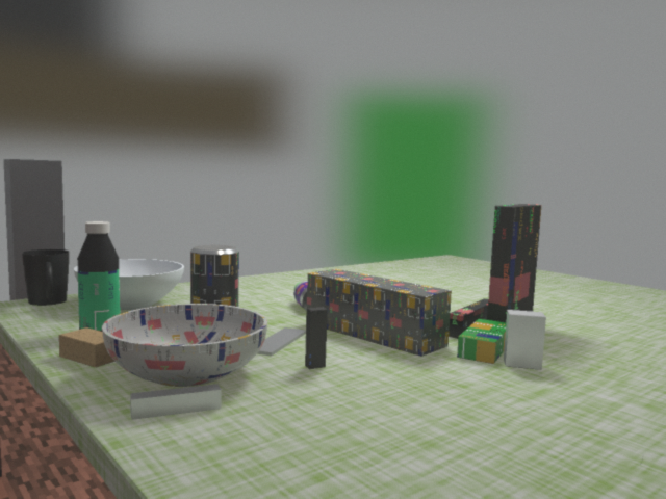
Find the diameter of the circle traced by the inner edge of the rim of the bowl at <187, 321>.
170 mm

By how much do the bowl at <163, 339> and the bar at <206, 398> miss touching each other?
16 mm

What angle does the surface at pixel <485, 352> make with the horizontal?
90 degrees

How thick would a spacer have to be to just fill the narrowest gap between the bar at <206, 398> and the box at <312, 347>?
133 mm

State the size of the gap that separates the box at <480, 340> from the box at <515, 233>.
5 mm

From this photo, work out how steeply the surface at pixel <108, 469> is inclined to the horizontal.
90 degrees

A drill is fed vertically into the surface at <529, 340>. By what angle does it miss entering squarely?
90 degrees

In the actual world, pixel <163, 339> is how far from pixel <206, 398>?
178 mm

